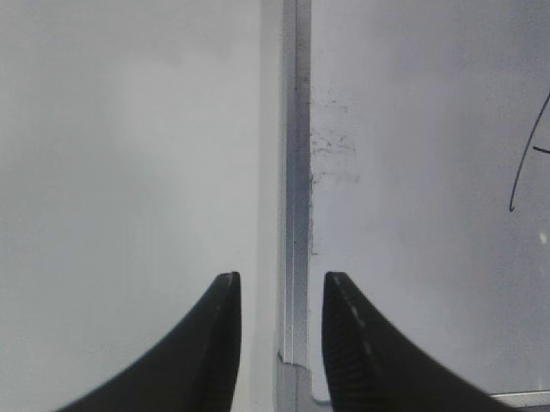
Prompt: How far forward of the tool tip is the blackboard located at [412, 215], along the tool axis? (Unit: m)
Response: ~0.170 meters

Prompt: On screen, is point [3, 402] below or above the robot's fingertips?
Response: Below

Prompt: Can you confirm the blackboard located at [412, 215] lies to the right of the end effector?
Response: Yes

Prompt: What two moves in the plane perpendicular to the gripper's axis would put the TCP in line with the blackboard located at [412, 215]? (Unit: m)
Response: 0.091 meters right, 0.044 meters down

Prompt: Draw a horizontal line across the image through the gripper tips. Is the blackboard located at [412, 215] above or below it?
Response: Above

